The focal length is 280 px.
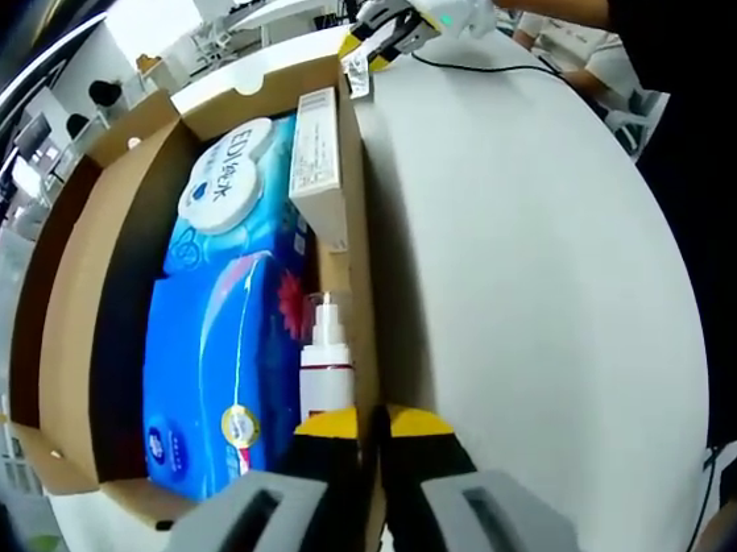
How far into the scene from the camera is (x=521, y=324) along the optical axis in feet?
0.510

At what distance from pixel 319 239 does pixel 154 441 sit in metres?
0.171

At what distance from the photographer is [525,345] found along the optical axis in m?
0.149

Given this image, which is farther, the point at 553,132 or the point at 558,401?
the point at 553,132

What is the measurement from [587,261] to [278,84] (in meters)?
0.282

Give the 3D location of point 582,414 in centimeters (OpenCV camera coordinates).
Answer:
(13.8, 8.7, 12.1)

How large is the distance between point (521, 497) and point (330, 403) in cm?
10.0

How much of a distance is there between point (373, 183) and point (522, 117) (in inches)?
7.66

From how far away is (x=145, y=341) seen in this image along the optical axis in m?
0.132

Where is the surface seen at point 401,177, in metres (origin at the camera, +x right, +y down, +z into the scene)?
(0.027, -0.083, 0.220)

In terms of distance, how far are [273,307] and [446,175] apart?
17.0cm

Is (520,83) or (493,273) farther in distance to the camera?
(520,83)

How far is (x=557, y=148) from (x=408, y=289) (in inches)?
8.63

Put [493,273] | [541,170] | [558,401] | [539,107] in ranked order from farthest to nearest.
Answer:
[539,107]
[541,170]
[493,273]
[558,401]

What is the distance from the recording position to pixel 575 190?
0.188 metres

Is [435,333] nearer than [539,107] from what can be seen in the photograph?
Yes

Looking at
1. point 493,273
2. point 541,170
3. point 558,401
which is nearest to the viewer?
point 558,401

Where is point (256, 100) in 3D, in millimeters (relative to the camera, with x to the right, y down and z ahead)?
(-97, -154, 192)

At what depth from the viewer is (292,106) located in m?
0.200

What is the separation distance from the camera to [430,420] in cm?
9.2

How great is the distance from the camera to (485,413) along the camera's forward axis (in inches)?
5.43

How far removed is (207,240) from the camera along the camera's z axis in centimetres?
15.8

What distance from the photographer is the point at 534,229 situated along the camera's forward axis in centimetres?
18.1
